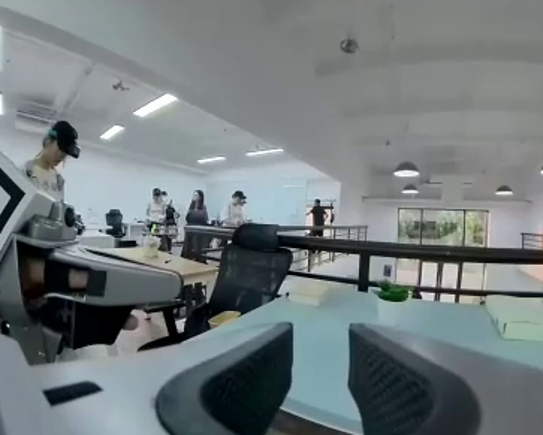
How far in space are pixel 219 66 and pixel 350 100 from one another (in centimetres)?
312.7

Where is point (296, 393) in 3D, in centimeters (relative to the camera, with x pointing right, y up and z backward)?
(3.7, -36.8, -40.1)

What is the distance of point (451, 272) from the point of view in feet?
21.66

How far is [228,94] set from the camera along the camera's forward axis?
2.36m

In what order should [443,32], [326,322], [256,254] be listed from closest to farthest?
1. [326,322]
2. [256,254]
3. [443,32]

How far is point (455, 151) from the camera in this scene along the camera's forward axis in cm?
497.7

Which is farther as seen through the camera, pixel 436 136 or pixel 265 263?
pixel 436 136

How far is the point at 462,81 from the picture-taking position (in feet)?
8.72

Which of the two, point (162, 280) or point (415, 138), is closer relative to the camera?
point (162, 280)

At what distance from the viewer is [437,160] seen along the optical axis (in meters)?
5.75

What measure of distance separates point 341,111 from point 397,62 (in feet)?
6.11

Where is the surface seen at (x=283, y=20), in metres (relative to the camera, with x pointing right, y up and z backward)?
(0.036, 2.587, -2.422)

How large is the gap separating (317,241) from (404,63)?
3522 millimetres

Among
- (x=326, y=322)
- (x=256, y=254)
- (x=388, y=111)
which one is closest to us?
(x=326, y=322)

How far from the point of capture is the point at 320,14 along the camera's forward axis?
2.25 metres

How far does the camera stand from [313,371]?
1.568 feet

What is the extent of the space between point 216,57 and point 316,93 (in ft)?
7.71

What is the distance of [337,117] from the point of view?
185.40 inches

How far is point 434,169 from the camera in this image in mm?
6061

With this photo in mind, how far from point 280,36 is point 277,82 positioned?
0.67m

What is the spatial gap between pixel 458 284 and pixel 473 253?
27.181 ft

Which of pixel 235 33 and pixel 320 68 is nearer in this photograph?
pixel 235 33

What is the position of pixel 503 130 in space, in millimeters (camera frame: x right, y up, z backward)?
(5384, 2141, -3410)
